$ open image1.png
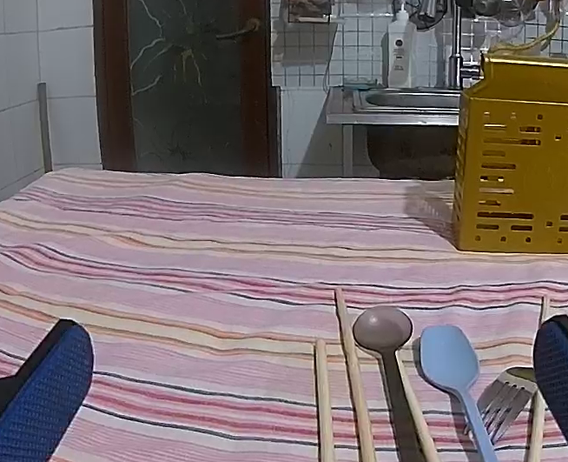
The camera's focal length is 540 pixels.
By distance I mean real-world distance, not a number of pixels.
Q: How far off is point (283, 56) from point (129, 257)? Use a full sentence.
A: Point (283, 56) lies at a distance from point (129, 257) of about 1.38 m.
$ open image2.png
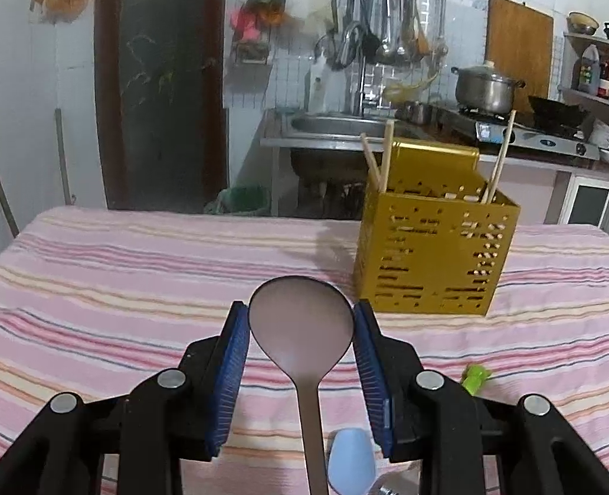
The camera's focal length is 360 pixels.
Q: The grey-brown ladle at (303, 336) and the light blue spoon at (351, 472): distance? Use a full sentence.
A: The 3D distance between the grey-brown ladle at (303, 336) and the light blue spoon at (351, 472) comes to 0.16 m.
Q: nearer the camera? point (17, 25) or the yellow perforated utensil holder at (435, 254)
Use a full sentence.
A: Comparing point (17, 25) with the yellow perforated utensil holder at (435, 254), the nearer to the camera is the yellow perforated utensil holder at (435, 254).
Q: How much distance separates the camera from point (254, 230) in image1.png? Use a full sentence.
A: In camera coordinates, point (254, 230) in image1.png has a depth of 0.48 m.
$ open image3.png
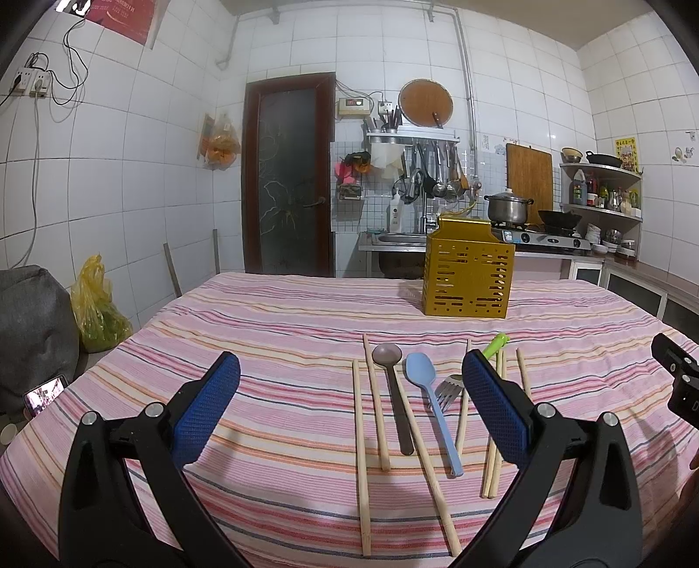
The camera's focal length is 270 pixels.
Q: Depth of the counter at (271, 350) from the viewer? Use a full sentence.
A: Looking through the camera, the counter at (271, 350) is about 0.32 m away.
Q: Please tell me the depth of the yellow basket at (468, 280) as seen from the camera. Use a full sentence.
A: The camera depth at the yellow basket at (468, 280) is 0.42 m.
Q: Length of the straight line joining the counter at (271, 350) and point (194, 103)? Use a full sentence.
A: The estimated distance from point (194, 103) to the counter at (271, 350) is 1.81 m.
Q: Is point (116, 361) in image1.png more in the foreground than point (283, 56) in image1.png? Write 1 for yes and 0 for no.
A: 1
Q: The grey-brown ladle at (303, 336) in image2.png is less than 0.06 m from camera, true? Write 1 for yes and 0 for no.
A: 0
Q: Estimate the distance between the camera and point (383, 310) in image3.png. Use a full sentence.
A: The z-distance from the camera to point (383, 310) in image3.png is 0.46 m.
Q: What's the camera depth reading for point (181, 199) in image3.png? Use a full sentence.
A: From the look of it, point (181, 199) in image3.png is 1.36 m from the camera.
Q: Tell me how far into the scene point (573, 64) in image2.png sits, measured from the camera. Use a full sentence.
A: Looking through the camera, point (573, 64) in image2.png is about 1.41 m away.
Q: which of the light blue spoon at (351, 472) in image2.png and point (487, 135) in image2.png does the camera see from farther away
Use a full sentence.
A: Between the light blue spoon at (351, 472) in image2.png and point (487, 135) in image2.png, the more distant from the lens is point (487, 135) in image2.png.
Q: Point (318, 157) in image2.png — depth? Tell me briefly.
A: Point (318, 157) in image2.png sits 1.14 m from the camera.
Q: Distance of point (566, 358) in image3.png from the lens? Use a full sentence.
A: From where the picture was taken, point (566, 358) in image3.png is about 0.27 m away.
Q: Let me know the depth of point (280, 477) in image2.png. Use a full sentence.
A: The z-distance from the camera to point (280, 477) in image2.png is 0.21 m.
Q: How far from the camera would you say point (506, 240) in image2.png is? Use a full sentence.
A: The distance from the camera to point (506, 240) in image2.png is 0.33 m.
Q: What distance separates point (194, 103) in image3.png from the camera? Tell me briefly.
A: The camera depth at point (194, 103) in image3.png is 1.28 m.
